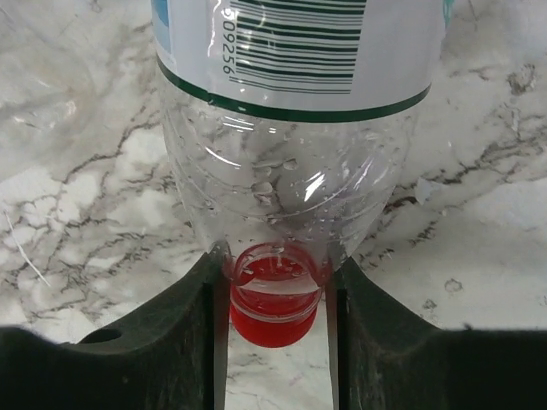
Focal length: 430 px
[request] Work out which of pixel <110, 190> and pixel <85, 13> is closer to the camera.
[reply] Pixel <85, 13>, I think.
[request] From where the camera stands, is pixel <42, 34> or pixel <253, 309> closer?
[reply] Pretty sure it's pixel <253, 309>.
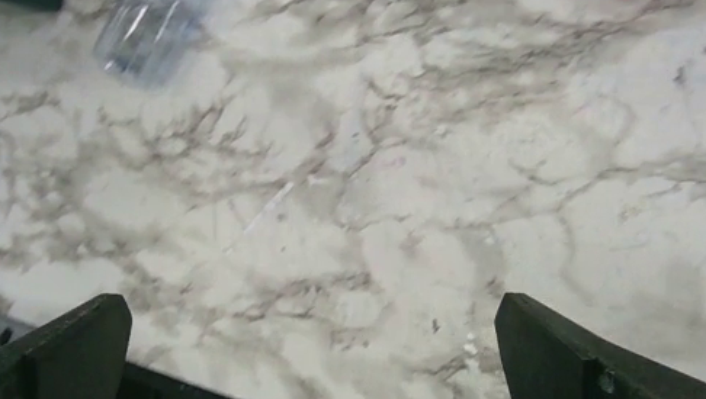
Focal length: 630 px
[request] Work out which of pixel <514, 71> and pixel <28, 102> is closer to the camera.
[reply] Pixel <514, 71>, I think.
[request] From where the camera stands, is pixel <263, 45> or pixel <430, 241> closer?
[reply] Pretty sure it's pixel <430, 241>.
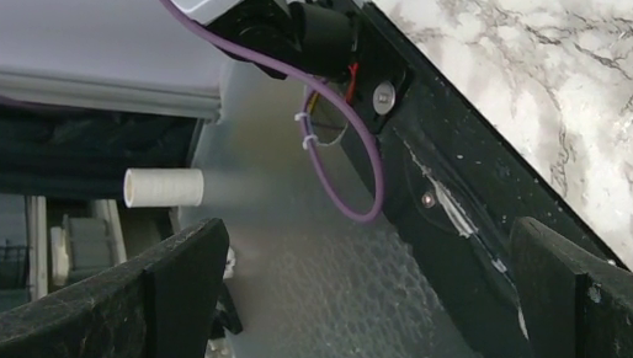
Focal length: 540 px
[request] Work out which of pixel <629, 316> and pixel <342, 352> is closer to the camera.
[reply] Pixel <629, 316>, I think.
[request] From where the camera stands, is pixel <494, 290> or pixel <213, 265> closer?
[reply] Pretty sure it's pixel <213, 265>.
